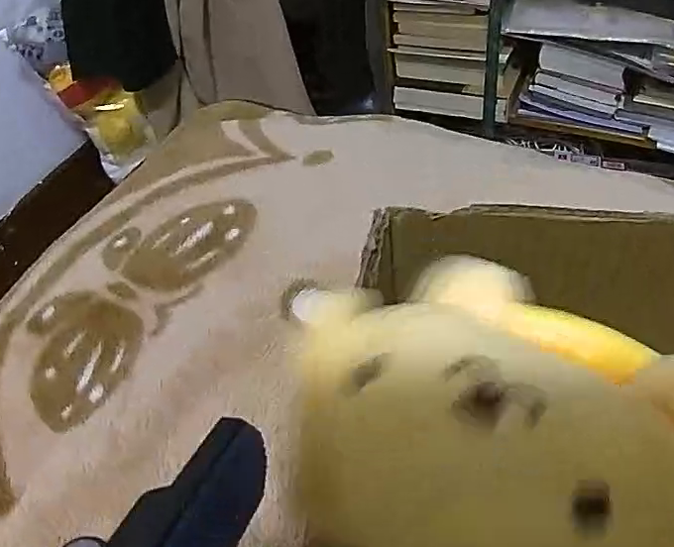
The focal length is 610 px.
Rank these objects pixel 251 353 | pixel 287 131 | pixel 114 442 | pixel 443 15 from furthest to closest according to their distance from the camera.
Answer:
pixel 443 15, pixel 287 131, pixel 251 353, pixel 114 442

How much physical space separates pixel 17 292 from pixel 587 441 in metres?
0.433

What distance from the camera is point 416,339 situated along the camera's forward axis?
9.9 centimetres

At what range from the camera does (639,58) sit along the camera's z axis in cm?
84.4

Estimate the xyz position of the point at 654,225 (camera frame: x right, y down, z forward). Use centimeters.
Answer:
(10.9, -1.7, 19.0)

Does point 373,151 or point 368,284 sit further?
point 373,151

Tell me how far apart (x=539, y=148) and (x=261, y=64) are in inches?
20.32

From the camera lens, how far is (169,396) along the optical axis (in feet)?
0.959

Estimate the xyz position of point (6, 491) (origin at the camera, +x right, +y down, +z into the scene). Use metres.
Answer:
(-0.195, 0.119, 0.295)

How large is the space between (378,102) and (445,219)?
3.160 feet

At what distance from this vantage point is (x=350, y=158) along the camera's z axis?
439mm

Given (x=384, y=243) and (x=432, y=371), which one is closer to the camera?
(x=432, y=371)

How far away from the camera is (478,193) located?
399mm

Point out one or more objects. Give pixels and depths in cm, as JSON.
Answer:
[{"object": "cardboard box", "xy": [658, 273], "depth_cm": 20.4}, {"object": "yellow plush", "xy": [519, 491], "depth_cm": 8.1}]

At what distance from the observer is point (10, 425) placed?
1.063 ft

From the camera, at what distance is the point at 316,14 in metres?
1.067

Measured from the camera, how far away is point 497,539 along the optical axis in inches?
3.17

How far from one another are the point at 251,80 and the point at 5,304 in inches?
28.61
